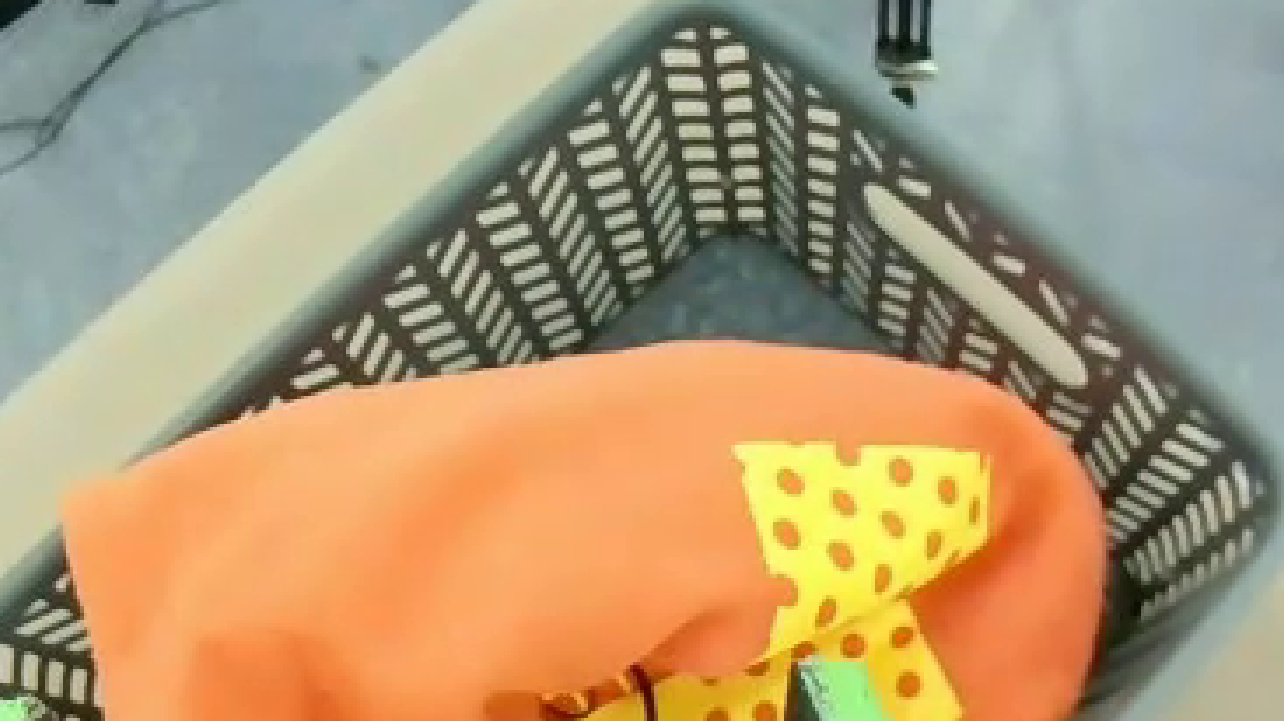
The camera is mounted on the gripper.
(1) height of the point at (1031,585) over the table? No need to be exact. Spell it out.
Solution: twelve centimetres
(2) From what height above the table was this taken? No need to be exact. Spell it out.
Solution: forty-one centimetres
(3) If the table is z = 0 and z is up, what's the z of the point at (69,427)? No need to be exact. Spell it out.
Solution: zero centimetres
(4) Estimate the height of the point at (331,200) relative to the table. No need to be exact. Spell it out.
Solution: zero centimetres
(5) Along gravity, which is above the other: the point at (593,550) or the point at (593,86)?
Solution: the point at (593,550)
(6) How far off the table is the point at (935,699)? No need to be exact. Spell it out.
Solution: eleven centimetres
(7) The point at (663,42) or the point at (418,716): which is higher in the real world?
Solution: the point at (418,716)
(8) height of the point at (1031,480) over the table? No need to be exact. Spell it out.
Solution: thirteen centimetres
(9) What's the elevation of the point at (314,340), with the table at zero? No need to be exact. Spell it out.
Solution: twelve centimetres
